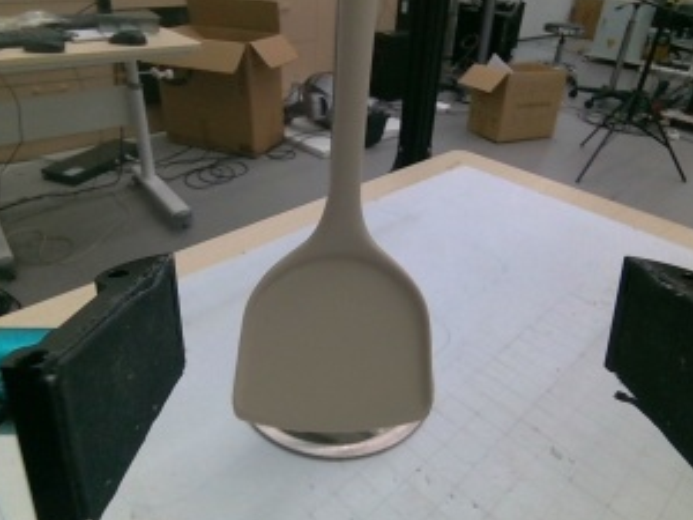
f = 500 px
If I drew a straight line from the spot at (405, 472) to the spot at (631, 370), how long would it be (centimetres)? approx 25.4 centimetres
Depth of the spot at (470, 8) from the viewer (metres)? It's 3.612 metres away.
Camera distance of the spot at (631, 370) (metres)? 0.091 metres from the camera.
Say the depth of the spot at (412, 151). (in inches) That's 70.9 inches.
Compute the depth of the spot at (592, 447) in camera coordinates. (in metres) About 0.340 metres from the camera.
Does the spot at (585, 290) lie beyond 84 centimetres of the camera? no
